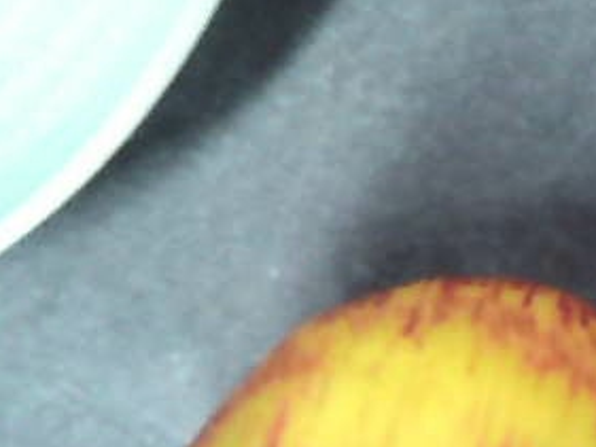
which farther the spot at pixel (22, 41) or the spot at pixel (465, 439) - the spot at pixel (22, 41)
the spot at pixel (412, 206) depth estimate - 14.2 centimetres
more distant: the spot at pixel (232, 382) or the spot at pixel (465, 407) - the spot at pixel (232, 382)
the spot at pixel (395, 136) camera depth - 14.1 centimetres
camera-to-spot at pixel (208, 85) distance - 14.7 centimetres
